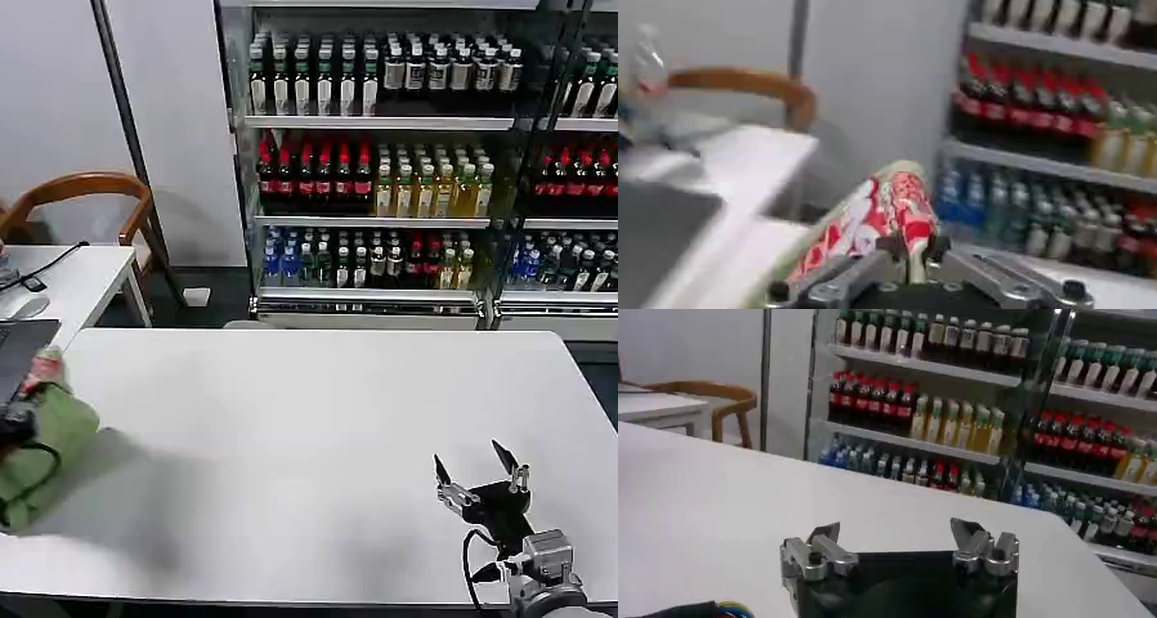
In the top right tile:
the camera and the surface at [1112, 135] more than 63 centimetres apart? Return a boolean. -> True
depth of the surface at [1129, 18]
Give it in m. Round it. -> 1.24 metres
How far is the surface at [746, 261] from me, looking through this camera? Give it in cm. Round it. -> 58 centimetres
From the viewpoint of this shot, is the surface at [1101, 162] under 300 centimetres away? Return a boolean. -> True
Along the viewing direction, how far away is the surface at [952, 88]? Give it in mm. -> 1221 millimetres
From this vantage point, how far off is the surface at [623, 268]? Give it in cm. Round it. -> 51 centimetres
